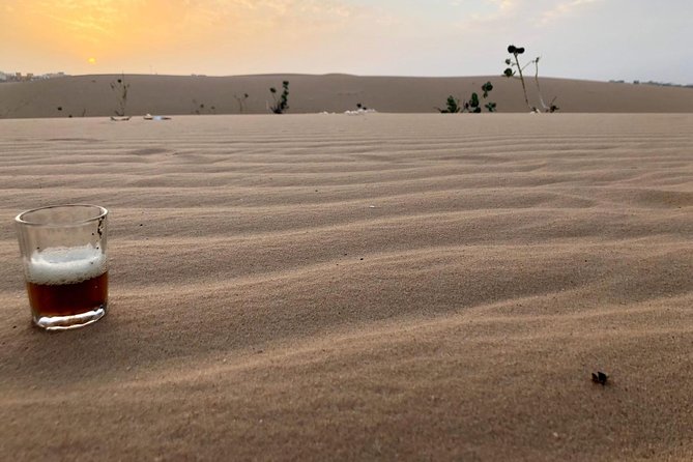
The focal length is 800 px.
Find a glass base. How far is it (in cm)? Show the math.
Location: (69, 320)
Endpoints: (35, 324), (105, 314)
Apparent span = √((105 - 35)² + (324 - 314)²) = 71 px
Physical span ≈ 4.2 cm
Depth = focal length · physical span / apparent span = 800 · 4.2 / 71 = 47.3 cm
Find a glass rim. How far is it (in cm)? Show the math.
Location: (62, 225)
Endpoints: (15, 220), (108, 211)
Apparent span = √((108 - 15)² + (220 - 211)²) = 93 px
Physical span ≈ 5.6 cm
Depth = focal length · physical span / apparent span = 800 · 5.6 / 93 = 48.2 cm
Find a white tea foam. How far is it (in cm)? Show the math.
Location: (65, 265)
Endpoints: (26, 269), (105, 260)
Apparent span = √((105 - 26)² + (269 - 260)²) = 80 px
Physical span ≈ 4.7 cm
Depth = focal length · physical span / apparent span = 800 · 4.7 / 80 = 47.0 cm
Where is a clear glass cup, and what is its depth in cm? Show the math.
Location: (64, 264)
Endpoints: (60, 205), (69, 327)
Apparent span = √((69 - 60)² + (327 - 205)²) = 122 px
Physical span ≈ 7.3 cm
Depth = focal length · physical span / apparent span = 800 · 7.3 / 122 = 47.9 cm
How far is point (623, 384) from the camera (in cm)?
42.6
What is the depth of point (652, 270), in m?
0.571
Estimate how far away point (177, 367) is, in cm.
44.6
